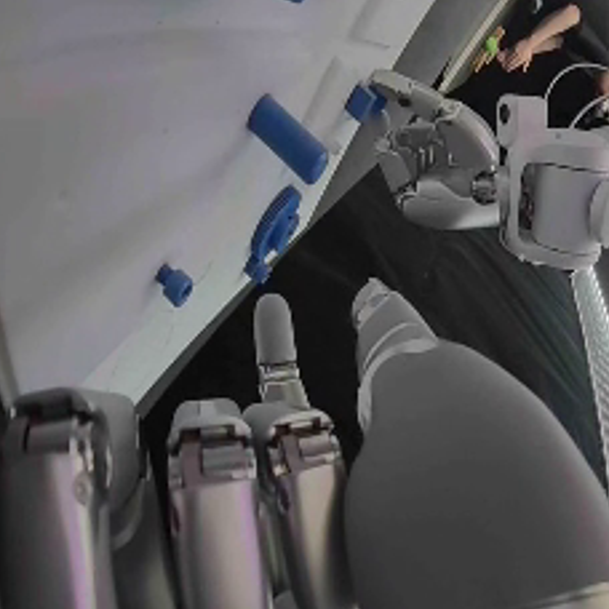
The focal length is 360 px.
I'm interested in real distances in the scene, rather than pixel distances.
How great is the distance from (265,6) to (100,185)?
86mm

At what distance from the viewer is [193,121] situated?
0.123m

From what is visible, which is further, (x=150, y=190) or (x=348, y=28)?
(x=348, y=28)

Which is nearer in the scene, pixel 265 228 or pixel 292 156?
pixel 292 156

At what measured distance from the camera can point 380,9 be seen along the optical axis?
20.7 cm

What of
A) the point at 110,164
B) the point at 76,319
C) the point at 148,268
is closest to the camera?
the point at 110,164

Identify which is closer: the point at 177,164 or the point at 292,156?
the point at 177,164

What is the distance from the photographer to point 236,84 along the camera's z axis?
0.132 meters

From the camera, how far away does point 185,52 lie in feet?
0.333

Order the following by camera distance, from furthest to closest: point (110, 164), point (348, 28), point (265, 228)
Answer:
1. point (265, 228)
2. point (348, 28)
3. point (110, 164)

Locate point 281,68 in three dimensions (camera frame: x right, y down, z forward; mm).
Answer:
(-13, -86, 153)

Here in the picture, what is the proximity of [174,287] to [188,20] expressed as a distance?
8.9cm

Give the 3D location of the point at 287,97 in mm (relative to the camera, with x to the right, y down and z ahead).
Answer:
(-11, -85, 176)

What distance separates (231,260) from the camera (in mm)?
291

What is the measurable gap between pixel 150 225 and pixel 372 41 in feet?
0.635

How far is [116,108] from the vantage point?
0.286 ft

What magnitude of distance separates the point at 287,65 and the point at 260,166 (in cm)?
5.8

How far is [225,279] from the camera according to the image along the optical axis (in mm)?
307

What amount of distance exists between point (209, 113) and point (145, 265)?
0.057 meters

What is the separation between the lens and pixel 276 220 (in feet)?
0.989

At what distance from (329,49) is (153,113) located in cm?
14.6

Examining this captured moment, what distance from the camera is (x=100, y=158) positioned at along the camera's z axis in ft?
0.301

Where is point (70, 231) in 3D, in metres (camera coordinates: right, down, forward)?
(-0.069, -0.019, 0.095)
